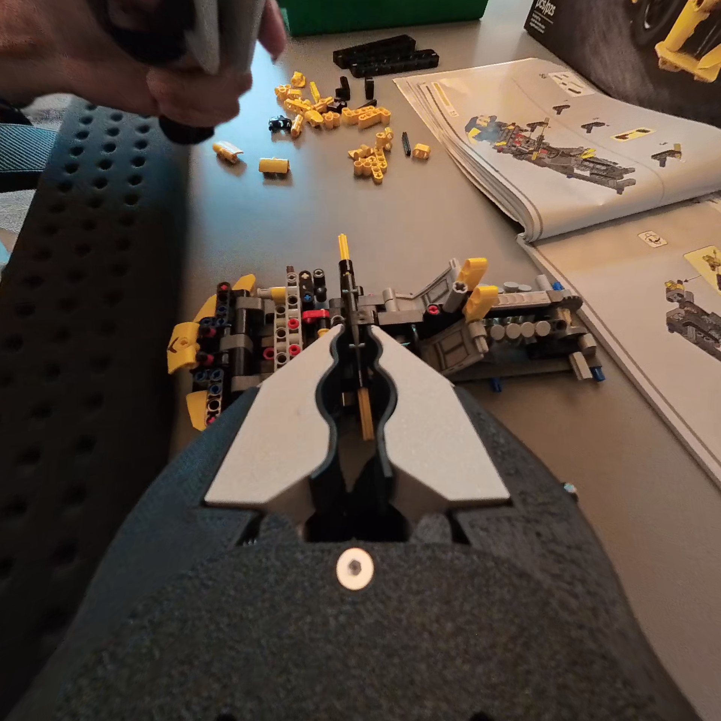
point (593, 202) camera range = 22.3cm.
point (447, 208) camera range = 24.9cm.
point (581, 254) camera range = 22.4cm.
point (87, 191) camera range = 21.5cm.
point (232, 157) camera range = 26.1cm.
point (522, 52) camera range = 37.5cm.
